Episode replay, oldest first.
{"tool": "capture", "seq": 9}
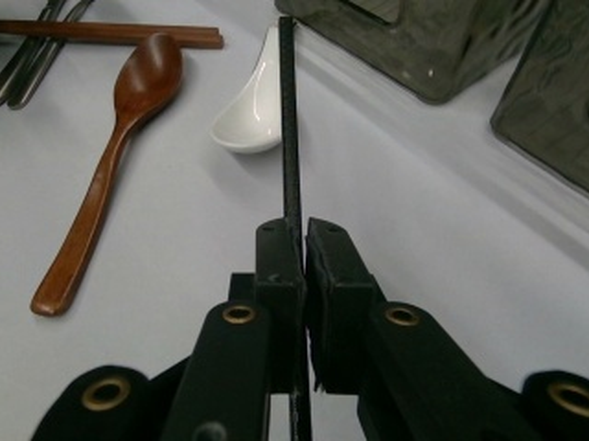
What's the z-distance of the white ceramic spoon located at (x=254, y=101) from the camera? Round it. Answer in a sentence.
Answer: Looking through the camera, the white ceramic spoon located at (x=254, y=101) is about 22 cm away.
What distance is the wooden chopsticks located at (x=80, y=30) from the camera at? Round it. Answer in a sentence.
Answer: The camera's distance to the wooden chopsticks located at (x=80, y=30) comes out to 27 cm.
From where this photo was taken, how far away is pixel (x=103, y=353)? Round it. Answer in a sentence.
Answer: By my estimate, pixel (x=103, y=353) is 16 cm from the camera.
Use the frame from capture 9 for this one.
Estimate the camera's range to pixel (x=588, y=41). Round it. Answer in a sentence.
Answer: Relative to the camera, pixel (x=588, y=41) sits at a depth of 15 cm.
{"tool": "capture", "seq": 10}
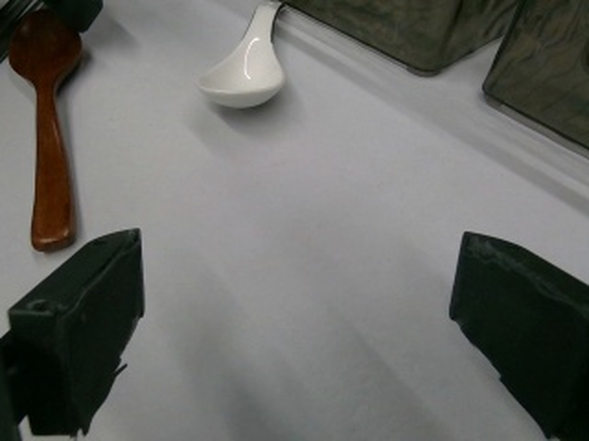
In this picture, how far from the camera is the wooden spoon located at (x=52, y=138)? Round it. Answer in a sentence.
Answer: The wooden spoon located at (x=52, y=138) is at a depth of 18 cm.
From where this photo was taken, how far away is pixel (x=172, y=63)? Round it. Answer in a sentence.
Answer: The distance between the lens and pixel (x=172, y=63) is 23 cm.
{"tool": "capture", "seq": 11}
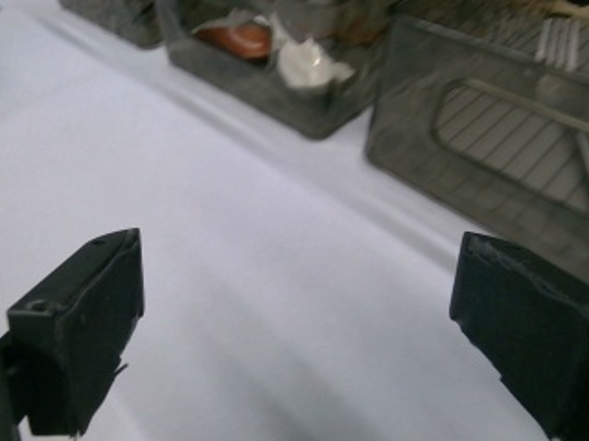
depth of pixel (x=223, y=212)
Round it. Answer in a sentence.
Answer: Pixel (x=223, y=212) appears at a camera distance of 19 cm.
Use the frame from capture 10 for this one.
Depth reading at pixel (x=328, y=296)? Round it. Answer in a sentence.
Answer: Measured from the camera, pixel (x=328, y=296) is 14 cm away.
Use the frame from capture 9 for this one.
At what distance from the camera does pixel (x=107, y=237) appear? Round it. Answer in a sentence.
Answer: The range from the camera to pixel (x=107, y=237) is 19 cm.
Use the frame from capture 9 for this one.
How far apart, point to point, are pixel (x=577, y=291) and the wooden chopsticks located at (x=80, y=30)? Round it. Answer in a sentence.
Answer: Between pixel (x=577, y=291) and the wooden chopsticks located at (x=80, y=30), the distance is 33 cm.
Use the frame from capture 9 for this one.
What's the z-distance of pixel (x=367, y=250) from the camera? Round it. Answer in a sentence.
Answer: By my estimate, pixel (x=367, y=250) is 18 cm from the camera.
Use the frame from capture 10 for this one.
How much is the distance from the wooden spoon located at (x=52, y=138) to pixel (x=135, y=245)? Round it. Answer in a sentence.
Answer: The direct distance between the wooden spoon located at (x=52, y=138) and pixel (x=135, y=245) works out to 14 cm.
